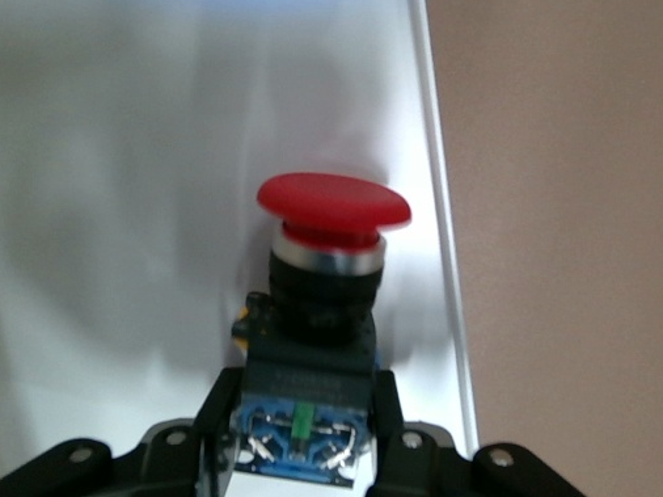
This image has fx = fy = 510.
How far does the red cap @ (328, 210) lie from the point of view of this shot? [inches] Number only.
5.0
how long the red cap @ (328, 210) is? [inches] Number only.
1.5
